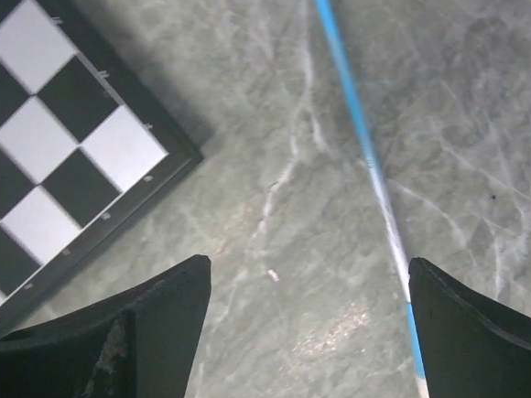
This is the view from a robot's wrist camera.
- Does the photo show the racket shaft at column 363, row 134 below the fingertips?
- No
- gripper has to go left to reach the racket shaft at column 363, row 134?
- No
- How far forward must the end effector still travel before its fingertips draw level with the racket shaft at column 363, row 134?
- Roughly 106 millimetres
